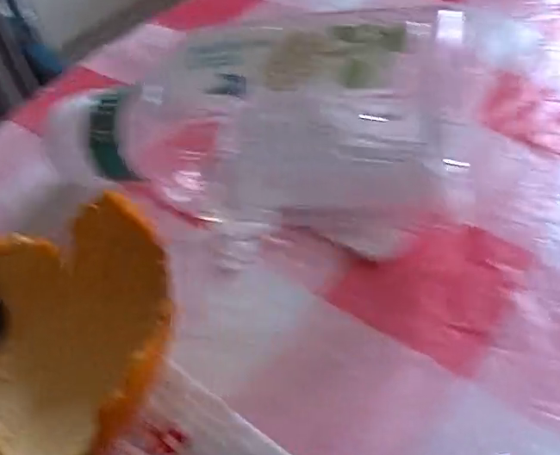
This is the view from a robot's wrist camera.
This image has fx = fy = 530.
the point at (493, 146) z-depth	8.2 in
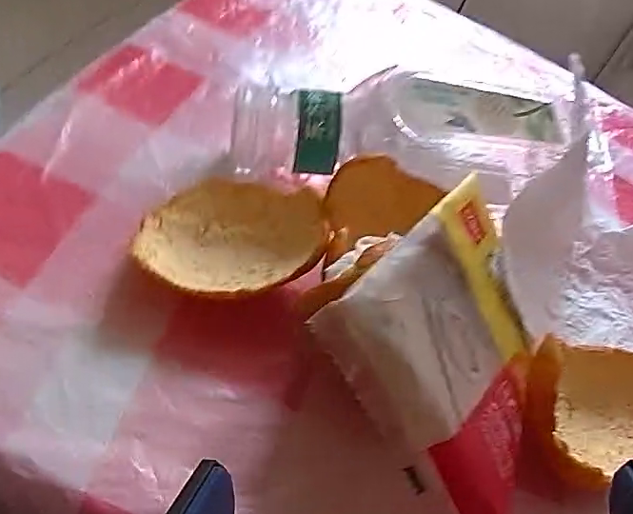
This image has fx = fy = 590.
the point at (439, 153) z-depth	9.7 in
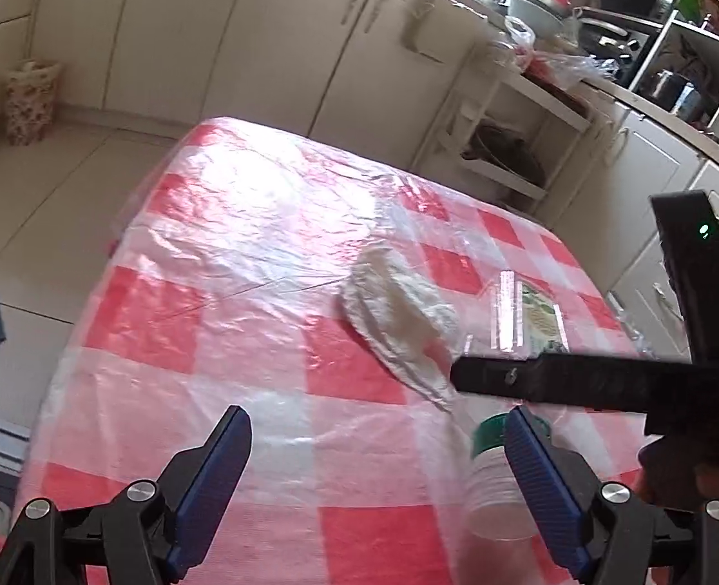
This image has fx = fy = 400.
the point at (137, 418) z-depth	5.4 in
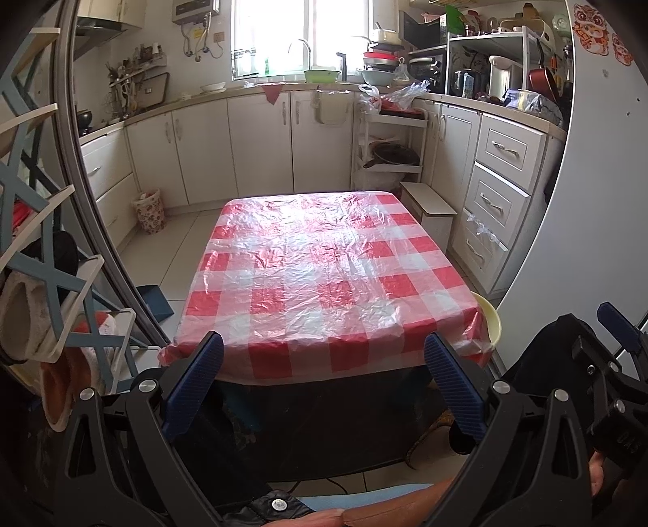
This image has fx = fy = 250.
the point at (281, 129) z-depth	51.0 in
